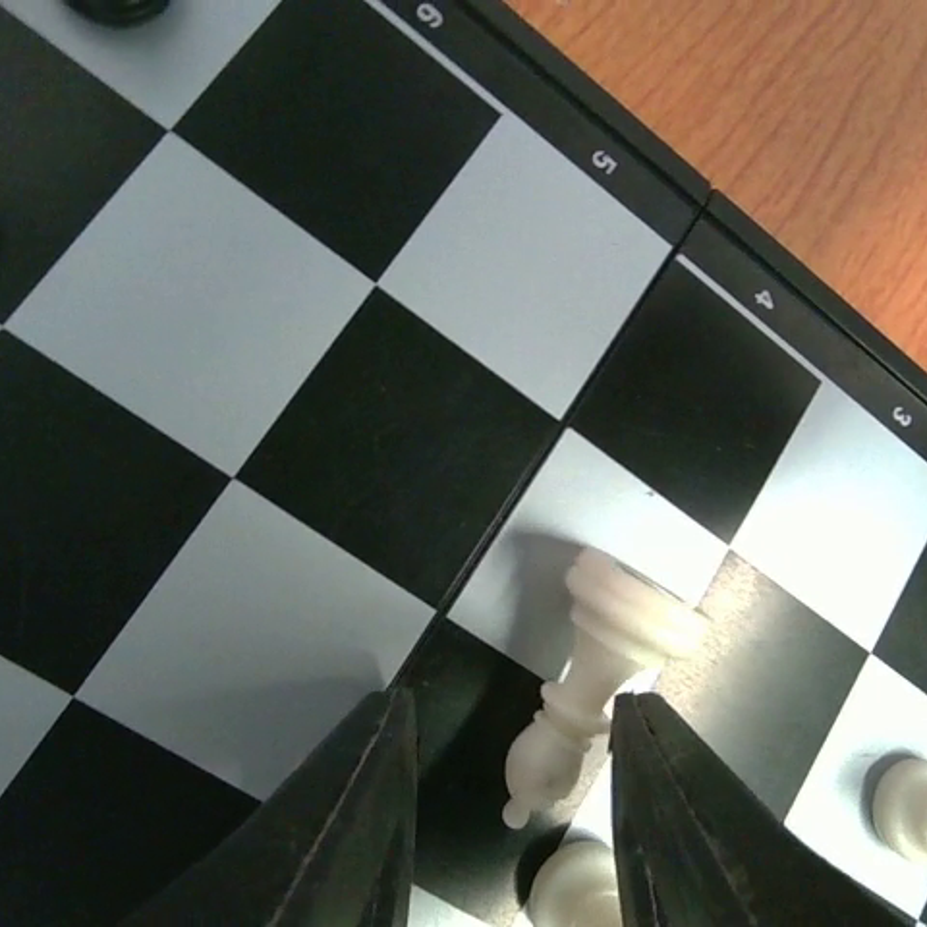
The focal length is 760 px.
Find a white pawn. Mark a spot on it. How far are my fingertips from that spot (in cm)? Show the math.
Where the fingertips would meet: pixel (516, 739), depth ≈ 9.5 cm
White pawn: pixel (630, 622), depth ≈ 9.4 cm
Ahead = object depth - fingertip depth = 9.4 - 9.5 = -0.1 cm
Right of the fingertips ≈ 1.4 cm
Down from the fingertips ≈ -1.5 cm
Straight-line distance = √(ahead² + right² + down²) = √((-0.1)² + 1.4² + (-1.5)²) = 2.1 cm
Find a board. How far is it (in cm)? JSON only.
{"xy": [335, 319], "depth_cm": 10.0}
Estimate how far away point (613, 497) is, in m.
0.110
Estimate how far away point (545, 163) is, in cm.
10.9
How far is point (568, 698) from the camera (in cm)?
10.0
